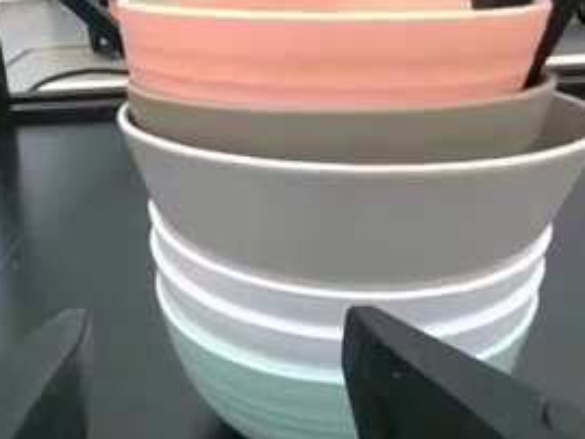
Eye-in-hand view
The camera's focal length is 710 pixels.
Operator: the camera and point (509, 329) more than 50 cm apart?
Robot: no
